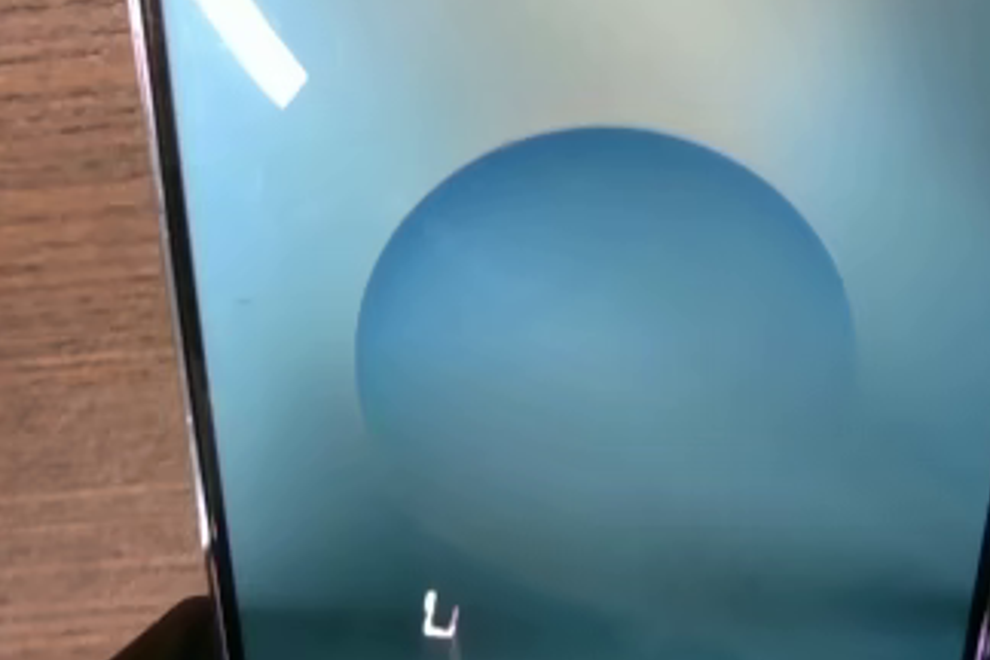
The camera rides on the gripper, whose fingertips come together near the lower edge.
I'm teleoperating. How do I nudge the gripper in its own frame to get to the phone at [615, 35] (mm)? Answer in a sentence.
Relative to the jaws and in their own frame, the phone is 2 mm right, 57 mm up and 5 mm forward.
